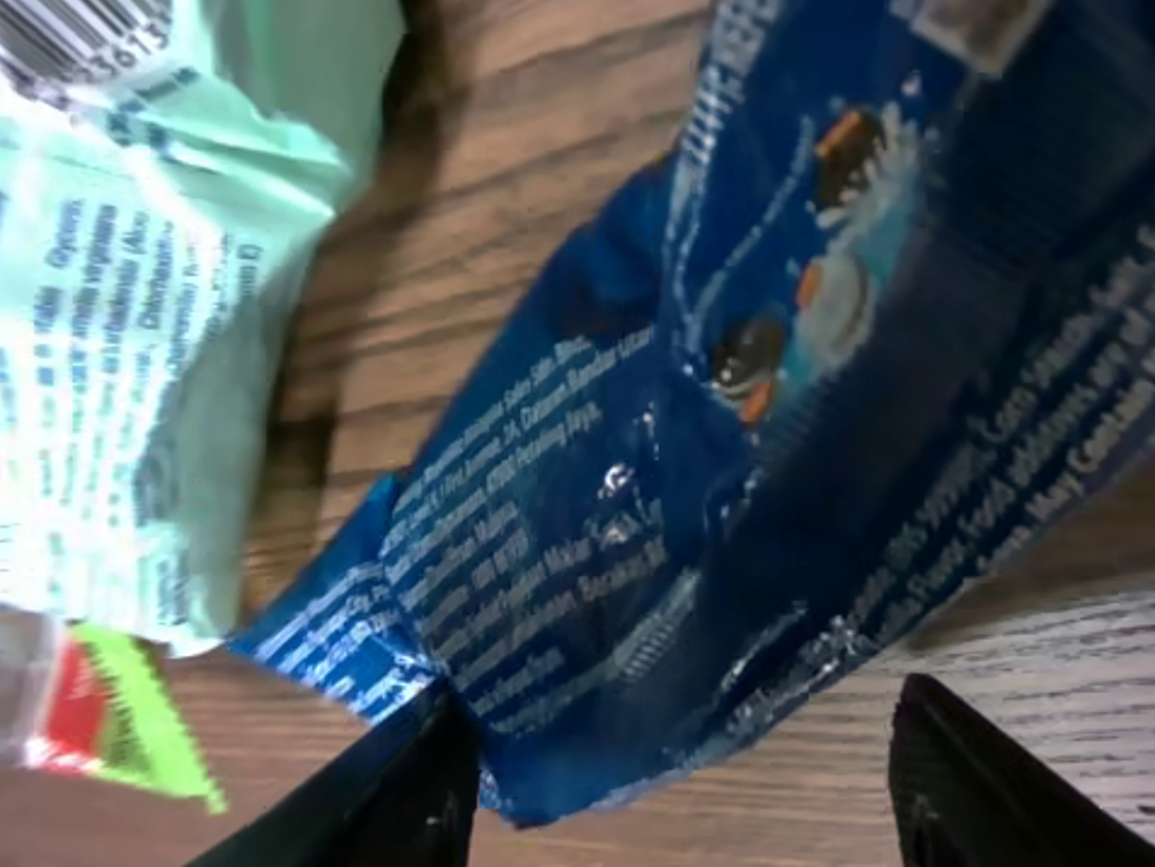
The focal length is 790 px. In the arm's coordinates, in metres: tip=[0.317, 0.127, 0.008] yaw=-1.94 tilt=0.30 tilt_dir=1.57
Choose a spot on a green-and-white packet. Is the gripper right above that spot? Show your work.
Green-and-white packet: at (151, 124)
Going straight down, the gripper lands at: (723, 605)
Error right in the picture ≈ -0.046 m
Error up in the picture ≈ 0.066 m
Picture right, in the arm's axes = (cos(yaw), sin(yaw)) = (cos(-1.94), sin(-1.94)) = (-0.361, -0.933)
Picture up, in the arm's axes = (-sin(yaw), cos(yaw)) = (0.933, -0.361)
Move = error right · picture right + error up · picture up = -0.046 · (-0.361, -0.933) + 0.066 · (0.933, -0.361) = (0.078, 0.019) m
New position = tip + move = (0.317, 0.127) + (0.078, 0.019) = (0.395, 0.146) m
Length of the move = √(0.078² + 0.019²) = 0.080 m
Lined up (within 0.02 m)? 0.080 ≥ 0.02, so no
